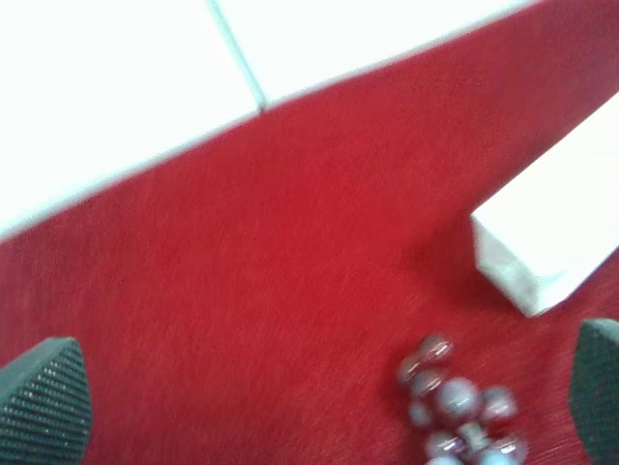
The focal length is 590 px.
straight-line distance the surface at (51, 431) to the surface at (5, 80): 11.6 inches
the surface at (313, 77) to the surface at (503, 161) straight line: 5.5 inches
farther from camera (the surface at (51, 431) vs the surface at (313, 77)): the surface at (313, 77)
the surface at (503, 161) range from camera: 13.4 inches
measured distance the surface at (55, 99) to the surface at (222, 371): 7.5 inches
the surface at (230, 277) camera distance: 14.0 inches
the surface at (222, 371) depth value: 13.0 inches
